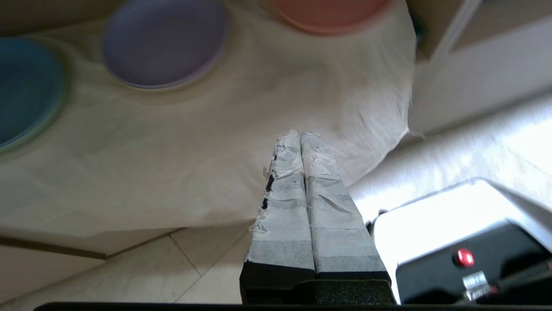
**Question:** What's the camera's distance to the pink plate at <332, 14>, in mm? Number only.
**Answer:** 459

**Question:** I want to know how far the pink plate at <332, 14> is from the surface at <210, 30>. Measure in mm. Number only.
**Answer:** 202

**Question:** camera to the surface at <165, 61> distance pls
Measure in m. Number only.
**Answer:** 0.437

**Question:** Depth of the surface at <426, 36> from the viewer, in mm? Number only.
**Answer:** 478

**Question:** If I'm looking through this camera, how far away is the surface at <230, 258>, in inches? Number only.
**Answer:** 31.1

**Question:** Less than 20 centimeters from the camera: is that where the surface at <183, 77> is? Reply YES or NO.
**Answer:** NO

